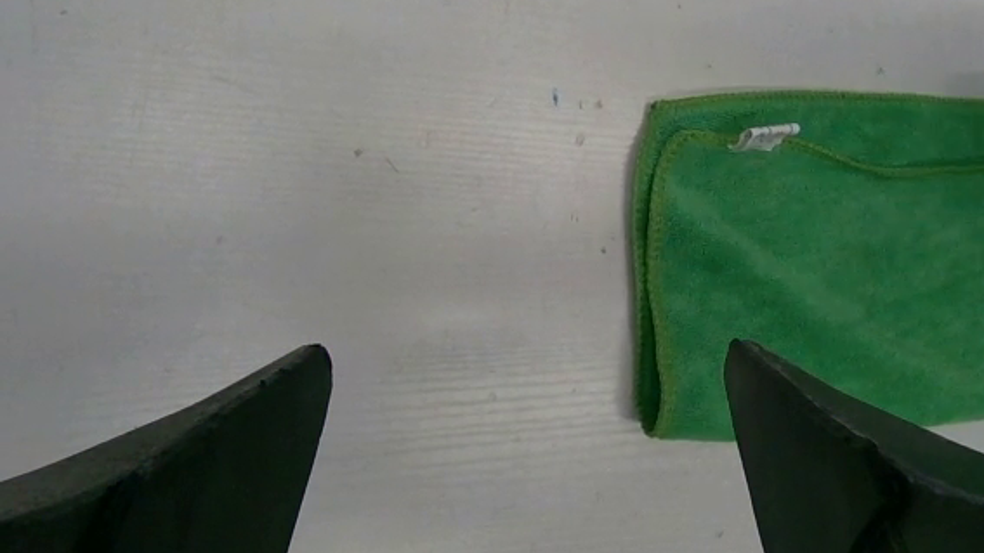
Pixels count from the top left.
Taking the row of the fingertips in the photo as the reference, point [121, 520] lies below it.
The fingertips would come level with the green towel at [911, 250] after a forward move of 5 in.
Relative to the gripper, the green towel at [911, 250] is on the right.
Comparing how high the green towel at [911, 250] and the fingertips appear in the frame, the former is higher.
